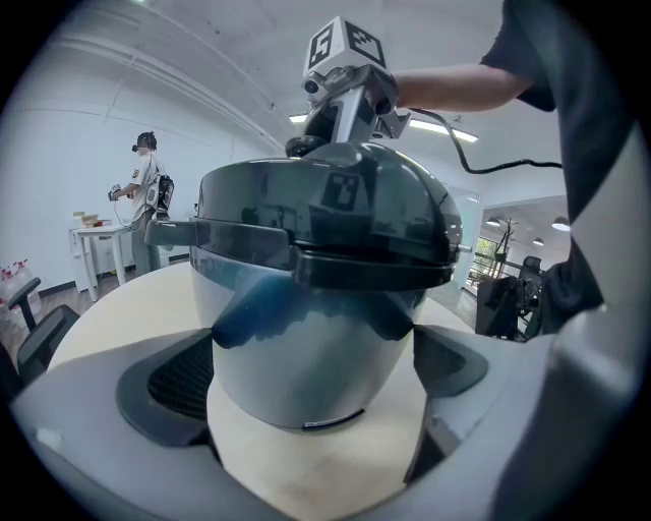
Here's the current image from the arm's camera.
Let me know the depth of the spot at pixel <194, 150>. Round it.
Roughly 6 feet

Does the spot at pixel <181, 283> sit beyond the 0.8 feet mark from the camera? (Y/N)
Y

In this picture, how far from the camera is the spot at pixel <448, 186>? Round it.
Roughly 10 feet

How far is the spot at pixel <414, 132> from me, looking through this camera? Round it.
Roughly 9 feet

